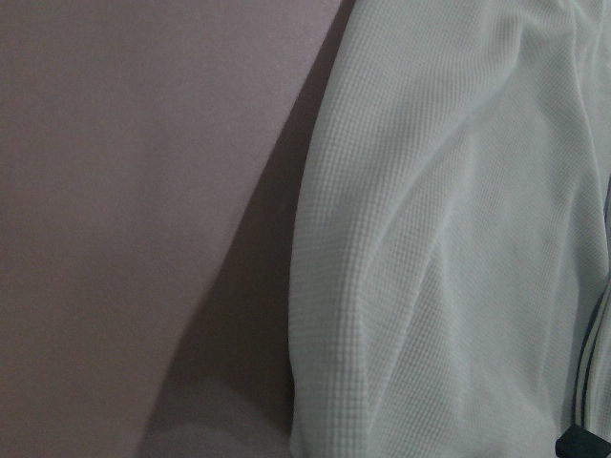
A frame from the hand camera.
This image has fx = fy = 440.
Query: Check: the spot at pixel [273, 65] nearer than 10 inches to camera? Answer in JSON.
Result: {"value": true}
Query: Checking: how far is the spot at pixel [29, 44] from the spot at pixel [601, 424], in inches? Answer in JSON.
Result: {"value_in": 15.3}
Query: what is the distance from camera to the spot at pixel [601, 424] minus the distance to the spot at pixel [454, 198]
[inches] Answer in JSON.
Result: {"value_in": 3.2}
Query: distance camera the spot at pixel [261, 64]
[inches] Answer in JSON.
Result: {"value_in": 6.7}
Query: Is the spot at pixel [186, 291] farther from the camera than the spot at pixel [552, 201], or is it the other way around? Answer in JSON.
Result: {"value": "spot at pixel [552, 201]"}
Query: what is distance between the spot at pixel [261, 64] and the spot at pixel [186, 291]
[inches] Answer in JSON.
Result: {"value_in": 3.5}
